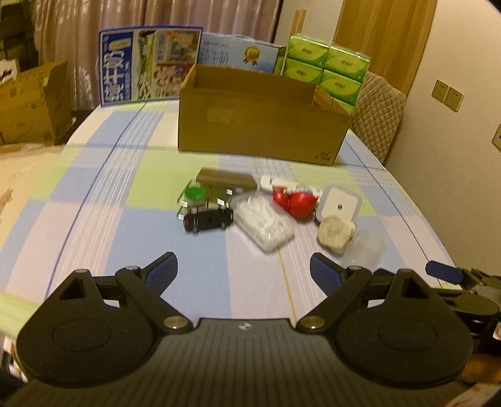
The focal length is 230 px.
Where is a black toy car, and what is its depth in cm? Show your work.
Location: (204, 219)
Edge pixels: (183, 222), (233, 216)
Apparent size = √((233 - 183)² + (222 - 216)²) = 50 px
Real size ≈ 6.6 cm
Depth = focal length × real size / apparent size = 230 × 6.6 / 50 = 30.4 cm
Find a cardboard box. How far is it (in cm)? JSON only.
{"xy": [230, 110], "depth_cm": 38.6}
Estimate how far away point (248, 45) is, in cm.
55.3
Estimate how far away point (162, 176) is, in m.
0.37
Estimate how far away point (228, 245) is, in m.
0.29
